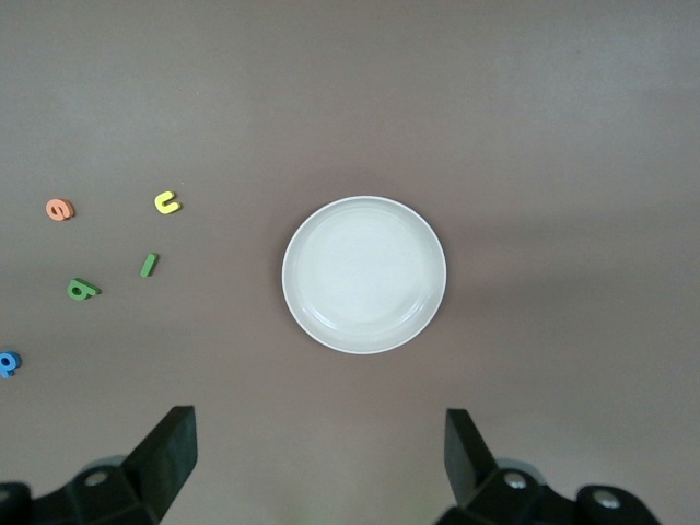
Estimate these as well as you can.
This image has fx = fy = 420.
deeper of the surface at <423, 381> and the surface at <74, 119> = The surface at <423, 381>.
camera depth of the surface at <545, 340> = 56.0 centimeters.
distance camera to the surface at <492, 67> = 47.6 centimeters.
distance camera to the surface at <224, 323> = 54.5 centimeters.
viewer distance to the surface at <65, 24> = 45.4 centimeters.
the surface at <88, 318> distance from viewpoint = 53.9 centimeters.
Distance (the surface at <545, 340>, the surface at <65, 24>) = 68.0 centimeters.
